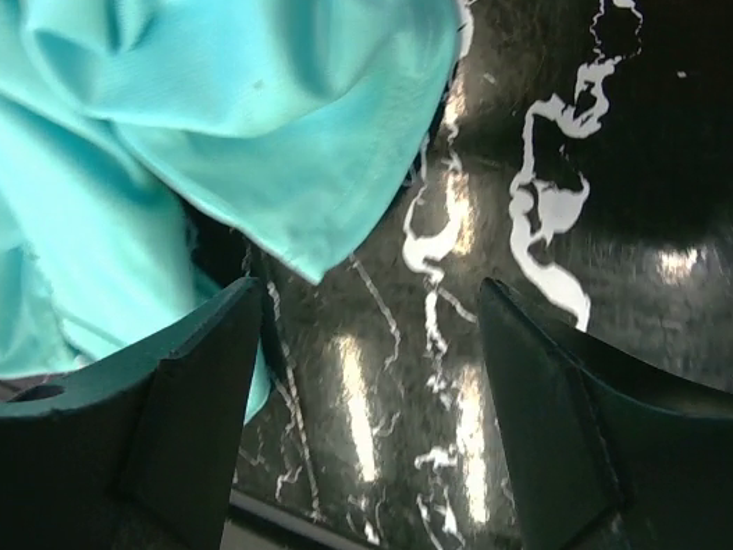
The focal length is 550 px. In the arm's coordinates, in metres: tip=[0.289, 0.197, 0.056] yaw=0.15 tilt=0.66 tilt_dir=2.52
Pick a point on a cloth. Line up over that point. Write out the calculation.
Cloth: at (237, 48)
Where the gripper would land: (437, 227)
Offset right in the picture ≈ -0.049 m
Offset up in the picture ≈ 0.061 m
Picture right, in the arm's axes = (cos(yaw), sin(yaw)) = (cos(0.15), sin(0.15)) = (0.989, 0.149)
Picture up, in the arm's axes = (-sin(yaw), cos(yaw)) = (-0.149, 0.989)
Move = offset right × picture right + offset up × picture up = -0.049 × (0.989, 0.149) + 0.061 × (-0.149, 0.989) = (-0.058, 0.053) m
Target = tip + move = (0.289, 0.197) + (-0.058, 0.053) = (0.231, 0.250) m
Distance to move = √((-0.058)² + 0.053²) = 0.079 m
Lined up before the move (within 0.02 m)? 0.079 ≥ 0.02, so no
